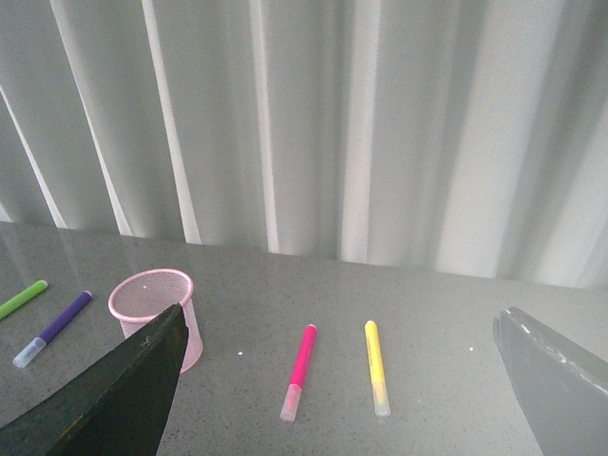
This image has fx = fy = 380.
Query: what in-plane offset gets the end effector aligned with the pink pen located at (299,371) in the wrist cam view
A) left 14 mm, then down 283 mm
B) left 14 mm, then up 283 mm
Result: A
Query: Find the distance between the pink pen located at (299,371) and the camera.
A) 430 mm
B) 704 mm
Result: A
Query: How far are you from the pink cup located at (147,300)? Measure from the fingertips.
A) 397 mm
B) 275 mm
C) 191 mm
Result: A
